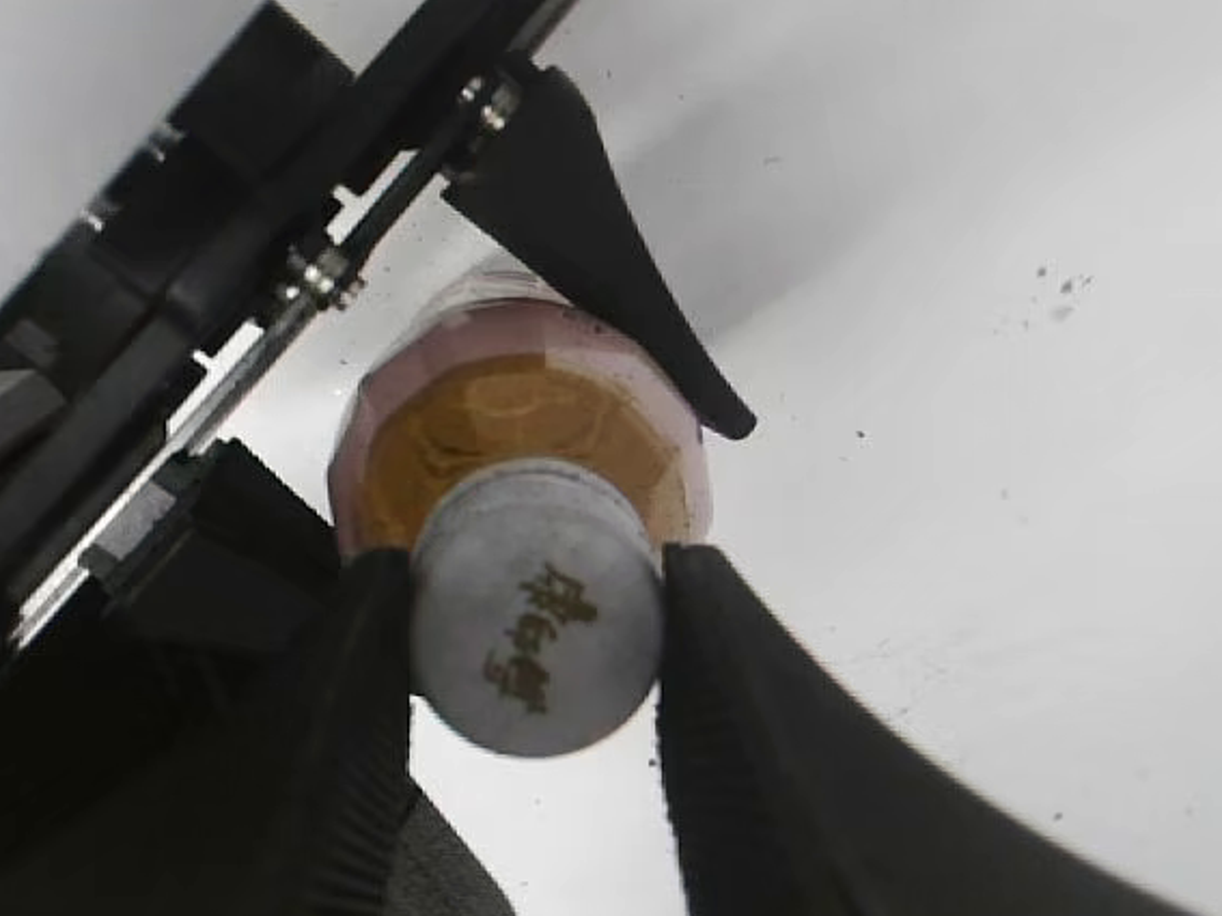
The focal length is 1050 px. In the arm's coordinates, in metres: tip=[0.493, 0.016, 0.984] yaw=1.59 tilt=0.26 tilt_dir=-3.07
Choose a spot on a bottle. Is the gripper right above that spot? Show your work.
Bottle: pixel (552, 492)
Spot straight below the gripper: (540, 630)
Gap right in the picture ≈ 0.001 m
Gap up in the picture ≈ 0.017 m
Picture right, in the arm's axes = (cos(yaw), sin(yaw)) = (cos(1.59), sin(1.59)) = (-0.019, 1.000)
Picture up, in the arm's axes = (-sin(yaw), cos(yaw)) = (-1.000, -0.019)
Move = gap right * picture right + gap up * picture up = 0.001 * (-0.019, 1.000) + 0.017 * (-1.000, -0.019) = (-0.017, 0.001) m
Target = tip + move = (0.493, 0.016) + (-0.017, 0.001) = (0.476, 0.017) m
Distance to move = sqrt((-0.017)^2 + 0.001^2) = 0.017 m
Lined up (within 0.02 m)? 0.017 < 0.02, so yes
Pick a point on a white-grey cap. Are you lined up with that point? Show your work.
White-grey cap: pixel (537, 615)
Spot straight below the gripper: (540, 630)
Gap right in the picture ≈ 0.000 m
Gap up in the picture ≈ 0.005 m
Picture right, in the arm's axes = (cos(yaw), sin(yaw)) = (cos(1.59), sin(1.59)) = (-0.019, 1.000)
Picture up, in the arm's axes = (-sin(yaw), cos(yaw)) = (-1.000, -0.019)
Move = gap right * picture right + gap up * picture up = 0.000 * (-0.019, 1.000) + 0.005 * (-1.000, -0.019) = (-0.005, 0.000) m
Target = tip + move = (0.493, 0.016) + (-0.005, 0.000) = (0.488, 0.016) m
Distance to move = sqrt((-0.005)^2 + 0.000^2) = 0.005 m
Lined up (within 0.02 m)? 0.005 < 0.02, so yes
